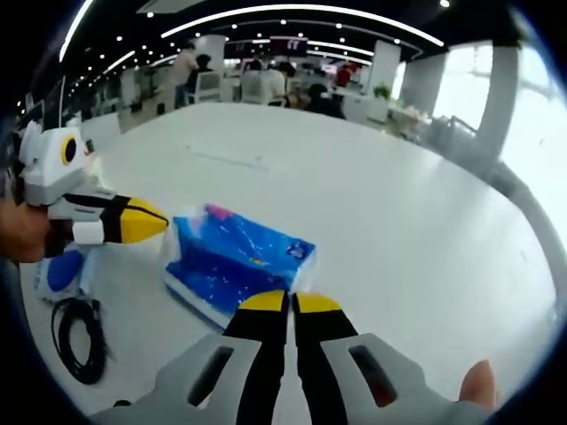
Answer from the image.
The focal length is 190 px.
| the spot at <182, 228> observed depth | 15.8 centimeters |
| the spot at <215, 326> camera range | 13.7 centimeters |
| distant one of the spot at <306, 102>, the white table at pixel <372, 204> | The spot at <306, 102> |
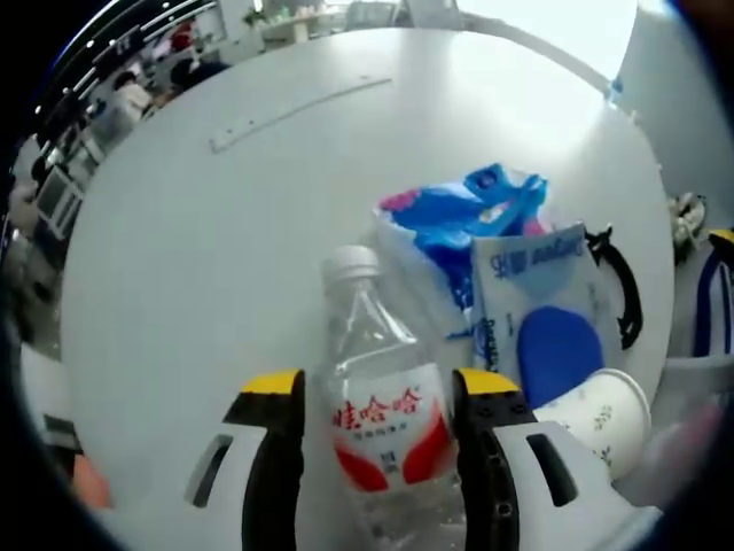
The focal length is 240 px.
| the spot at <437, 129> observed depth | 23.8 centimeters |
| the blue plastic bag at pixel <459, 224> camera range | 14.9 centimeters |
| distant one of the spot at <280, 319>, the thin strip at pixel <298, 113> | The thin strip at pixel <298, 113> |
